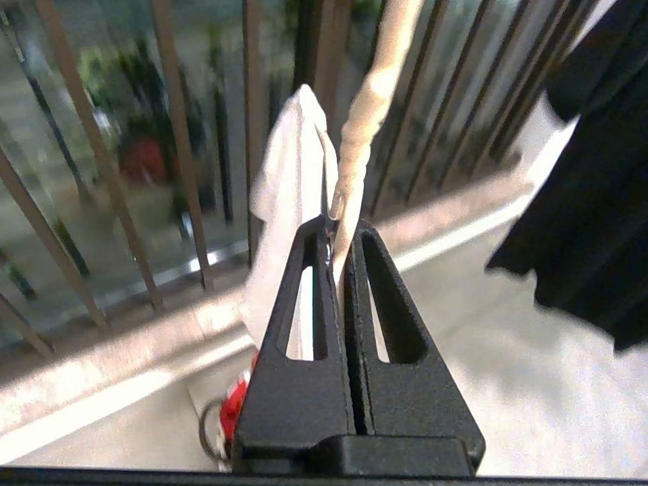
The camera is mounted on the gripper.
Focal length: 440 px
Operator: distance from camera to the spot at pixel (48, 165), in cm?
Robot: About 65.8 cm from the camera.
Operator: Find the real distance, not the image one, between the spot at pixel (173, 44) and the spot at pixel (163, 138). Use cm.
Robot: Straight line: 17.1 cm.
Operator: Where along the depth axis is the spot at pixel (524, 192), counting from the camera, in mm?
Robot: Roughly 1508 mm.
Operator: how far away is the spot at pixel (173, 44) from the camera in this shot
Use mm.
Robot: About 619 mm from the camera.
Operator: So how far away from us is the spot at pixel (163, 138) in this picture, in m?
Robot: Estimated at 0.739 m.
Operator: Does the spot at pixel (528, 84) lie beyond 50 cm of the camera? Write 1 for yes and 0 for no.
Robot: 1
